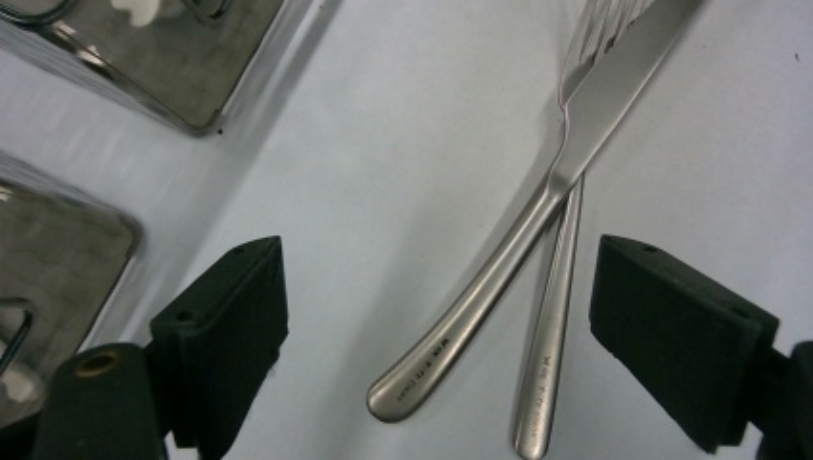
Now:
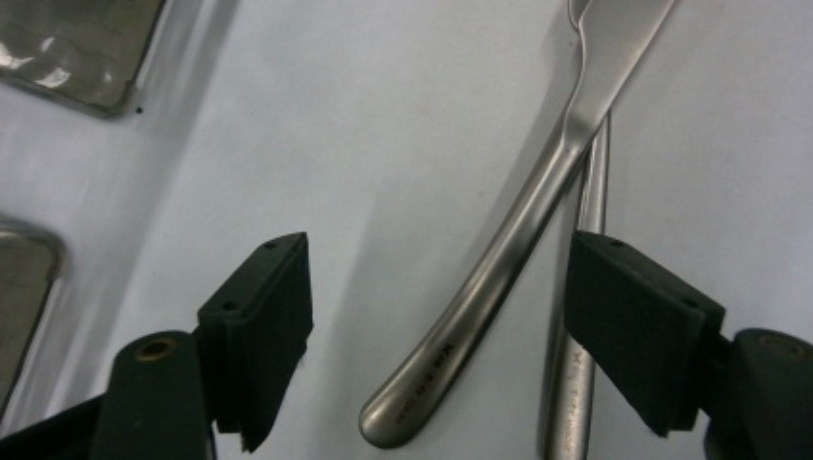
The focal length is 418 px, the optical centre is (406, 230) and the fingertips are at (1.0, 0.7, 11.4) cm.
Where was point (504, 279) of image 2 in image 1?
[494, 292]
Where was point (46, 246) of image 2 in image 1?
[130, 229]
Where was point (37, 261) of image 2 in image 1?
[121, 240]
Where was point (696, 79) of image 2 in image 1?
[650, 156]
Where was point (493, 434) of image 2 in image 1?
[475, 418]
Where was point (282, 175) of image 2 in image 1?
[326, 194]
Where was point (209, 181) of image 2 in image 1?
[268, 192]
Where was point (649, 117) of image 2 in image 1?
[613, 181]
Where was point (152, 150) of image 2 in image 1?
[225, 163]
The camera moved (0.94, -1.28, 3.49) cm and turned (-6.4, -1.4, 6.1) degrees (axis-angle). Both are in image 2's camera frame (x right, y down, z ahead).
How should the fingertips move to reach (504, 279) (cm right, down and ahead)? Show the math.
Same point in image 1: (494, 292)
Lens distortion: small
Corrected for the turn = (494, 292) rotated by (6.4, 1.4, -6.1) degrees = (507, 235)
Disparity in y = 235 - 279 = -44 px
Pixels from centre = 235 - 230 = 5 px
Depth = (focal length · move down - pixels from centre · move ahead) / disparity = (418 · (-1.28) - 5 · 3.49) / (-44) = (-535.04 - 17.45) / (-44) = -552.49 / (-44) = 12.6 cm
Right of the camera = (x - centre x) · depth / focal length = (504 - 406) · 12.6 / 418 = 3.0 cm
Down from the camera = (y - centre y) · depth / focal length = (279 - 230) · 12.6 / 418 = 1.5 cm
Offset = (right, down, depth) - fingertips = (3.0, 1.5, 12.6) - (1.0, 0.7, 11.4) = (2.0, 0.8, 1.2) cm
Between the fingers? maybe
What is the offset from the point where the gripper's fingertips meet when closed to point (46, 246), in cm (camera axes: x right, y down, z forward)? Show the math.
Same point in image 1: (130, 229)
Lens distortion: small
Corrected for the turn = (130, 229) rotated by (6.4, 1.4, -6.1) degrees = (143, 211)
Disparity in x = 143 - 46 = 97 px
Pixels from centre = 143 - 406 = -263 px
Depth = (focal length · move right - pixels from centre · move ahead) / disparity = (418 · 0.94 - (-263) · 3.49) / 97 = (392.92 - (-917.87)) / 97 = 1310.79 / 97 = 13.5 cm
Right of the camera ≈ -11.8 cm
Down from the camera ≈ 0.5 cm
Offset = (right, down, depth) - fingertips = (-11.8, 0.5, 13.5) - (1.0, 0.7, 11.4) = (-12.8, -0.2, 2.1) cm
Between the fingers? no
